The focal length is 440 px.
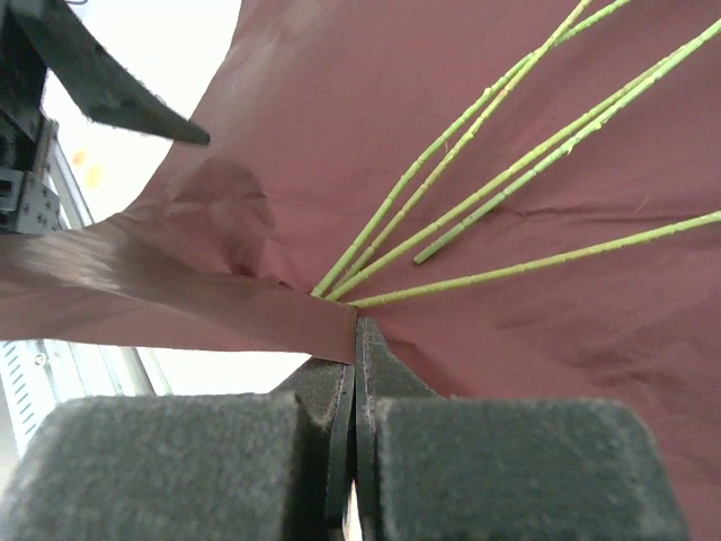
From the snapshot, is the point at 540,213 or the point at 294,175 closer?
the point at 540,213

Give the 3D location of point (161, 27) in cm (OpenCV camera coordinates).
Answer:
(-22.2, -26.6, 48.3)

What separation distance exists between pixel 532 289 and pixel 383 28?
0.25 metres

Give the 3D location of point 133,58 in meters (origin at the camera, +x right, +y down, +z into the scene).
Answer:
(-0.255, -0.234, 0.488)

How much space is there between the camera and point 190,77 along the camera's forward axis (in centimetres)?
44.0

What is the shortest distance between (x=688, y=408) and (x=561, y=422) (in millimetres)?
247

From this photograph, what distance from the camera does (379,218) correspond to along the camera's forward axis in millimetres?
311

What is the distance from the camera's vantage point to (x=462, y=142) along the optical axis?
302 millimetres

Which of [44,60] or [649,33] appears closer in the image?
[44,60]

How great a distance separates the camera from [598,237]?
25.8 centimetres

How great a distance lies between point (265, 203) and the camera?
13.38 inches

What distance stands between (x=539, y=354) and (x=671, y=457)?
0.08 m

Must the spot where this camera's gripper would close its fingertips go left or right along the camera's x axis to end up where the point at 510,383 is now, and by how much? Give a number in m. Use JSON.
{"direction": "right", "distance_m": 0.087}

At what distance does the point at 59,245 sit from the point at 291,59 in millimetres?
270

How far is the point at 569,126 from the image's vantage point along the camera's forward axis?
0.918 ft

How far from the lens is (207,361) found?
0.34 meters

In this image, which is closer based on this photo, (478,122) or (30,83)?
(30,83)

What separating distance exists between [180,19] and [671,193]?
490mm

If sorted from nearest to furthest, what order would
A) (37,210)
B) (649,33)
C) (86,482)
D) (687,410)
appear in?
(86,482) → (687,410) → (37,210) → (649,33)

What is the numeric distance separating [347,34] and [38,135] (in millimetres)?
246

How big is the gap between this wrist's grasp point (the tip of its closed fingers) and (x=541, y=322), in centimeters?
15.2

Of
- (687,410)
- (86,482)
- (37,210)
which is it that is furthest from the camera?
(37,210)

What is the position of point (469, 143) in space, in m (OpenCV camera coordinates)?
(0.073, -0.086, 0.305)

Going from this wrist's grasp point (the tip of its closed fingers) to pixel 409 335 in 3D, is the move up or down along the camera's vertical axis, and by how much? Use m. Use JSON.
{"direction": "down", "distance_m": 0.024}

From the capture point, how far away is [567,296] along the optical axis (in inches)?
10.06

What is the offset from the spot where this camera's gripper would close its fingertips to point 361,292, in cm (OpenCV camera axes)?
(0.1, -0.3, 15.4)

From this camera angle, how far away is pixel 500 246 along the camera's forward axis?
0.913 ft
